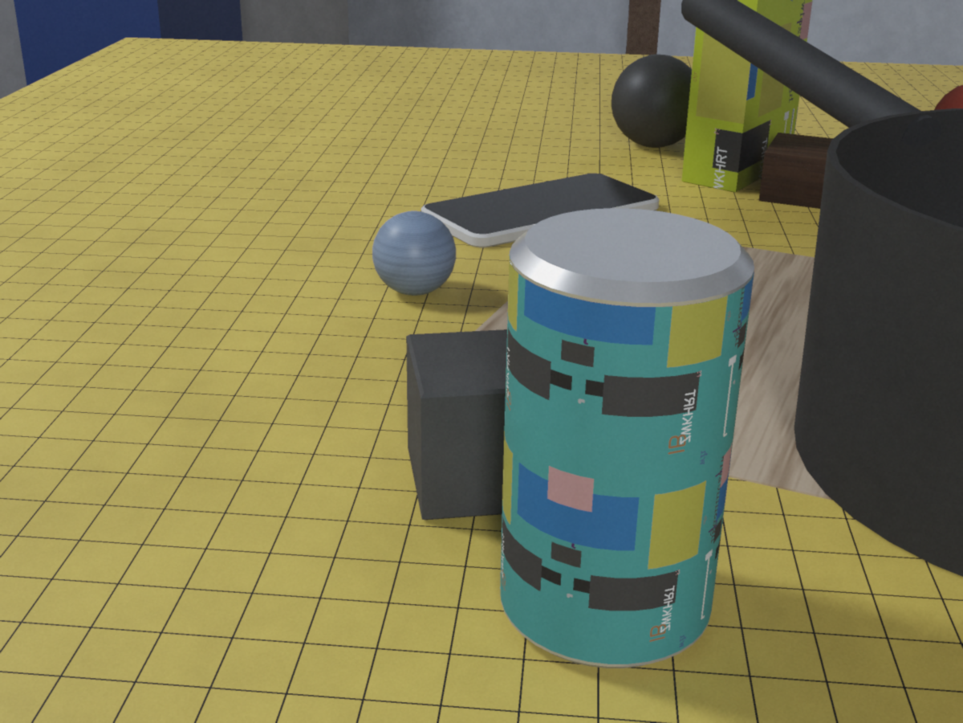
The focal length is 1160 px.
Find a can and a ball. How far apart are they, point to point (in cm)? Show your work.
Can: pixel (619, 430), depth ~ 30.1 cm
Ball: pixel (652, 100), depth ~ 81.7 cm
Offset across the image ~ 21.9 cm
Depth offset = 81.7 - 30.1 = 51.6 cm
Straight-line distance = sqrt(offset across the image**2 + depth offset**2) = sqrt(21.9**2 + 51.6**2) = 56.1 cm
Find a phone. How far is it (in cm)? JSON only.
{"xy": [533, 206], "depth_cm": 70.4}
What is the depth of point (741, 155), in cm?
75.3
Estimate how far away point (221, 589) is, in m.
0.371
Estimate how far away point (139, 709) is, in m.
0.322
